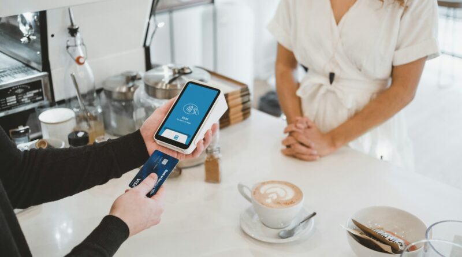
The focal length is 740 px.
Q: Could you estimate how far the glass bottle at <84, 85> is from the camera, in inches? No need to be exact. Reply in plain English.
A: The camera sees the glass bottle at <84, 85> at a depth of 69 inches.
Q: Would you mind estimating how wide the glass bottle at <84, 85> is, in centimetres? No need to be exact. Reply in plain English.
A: The span of the glass bottle at <84, 85> from edge to edge is 7 centimetres.
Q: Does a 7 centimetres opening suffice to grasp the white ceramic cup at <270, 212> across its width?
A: No.
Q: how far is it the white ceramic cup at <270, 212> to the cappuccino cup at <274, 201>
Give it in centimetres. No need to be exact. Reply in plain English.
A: A straight line from the white ceramic cup at <270, 212> to the cappuccino cup at <274, 201> would be 3 centimetres long.
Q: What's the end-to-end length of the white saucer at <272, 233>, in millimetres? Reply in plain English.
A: Measured end to end, the white saucer at <272, 233> is approximately 137 millimetres.
